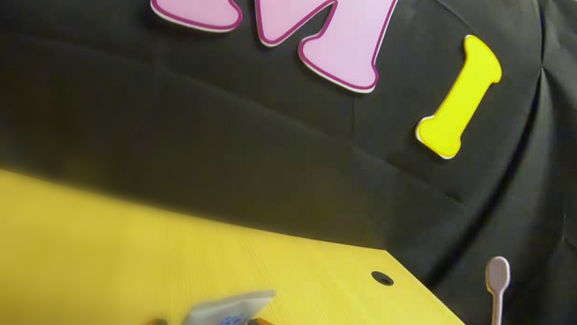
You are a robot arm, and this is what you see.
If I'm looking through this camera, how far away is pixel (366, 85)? The camera is 461 millimetres from pixel (366, 85).
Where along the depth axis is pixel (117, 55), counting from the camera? Approximately 313 millimetres.
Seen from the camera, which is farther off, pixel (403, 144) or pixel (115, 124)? Probably pixel (403, 144).
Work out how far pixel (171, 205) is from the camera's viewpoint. Roughly 446 millimetres.
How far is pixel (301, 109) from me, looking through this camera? 441 millimetres.
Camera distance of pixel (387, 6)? 412 millimetres from the camera.
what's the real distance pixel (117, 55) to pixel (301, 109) My estimate is 268 millimetres.
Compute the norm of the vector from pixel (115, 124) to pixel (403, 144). I'd say 482 millimetres.
